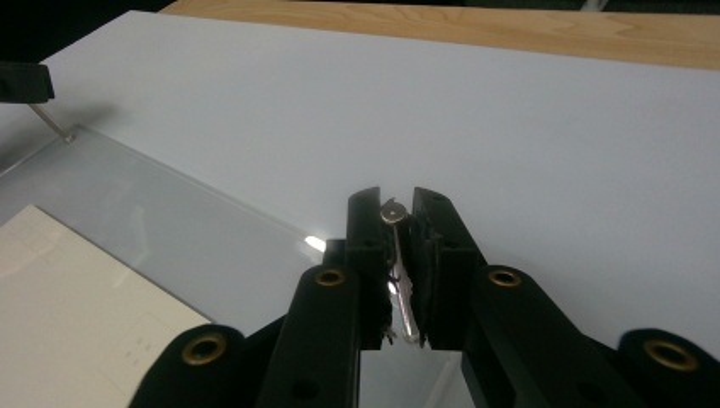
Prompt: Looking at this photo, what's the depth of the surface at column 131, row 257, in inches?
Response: 7.6 inches.

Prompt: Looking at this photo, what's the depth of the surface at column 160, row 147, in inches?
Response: 10.0 inches.

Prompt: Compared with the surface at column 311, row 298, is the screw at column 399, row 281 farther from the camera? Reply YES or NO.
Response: YES.

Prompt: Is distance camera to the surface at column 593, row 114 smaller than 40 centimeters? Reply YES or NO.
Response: YES.

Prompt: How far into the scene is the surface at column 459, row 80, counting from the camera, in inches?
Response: 8.7 inches.

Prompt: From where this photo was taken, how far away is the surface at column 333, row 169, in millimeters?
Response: 199 millimeters.

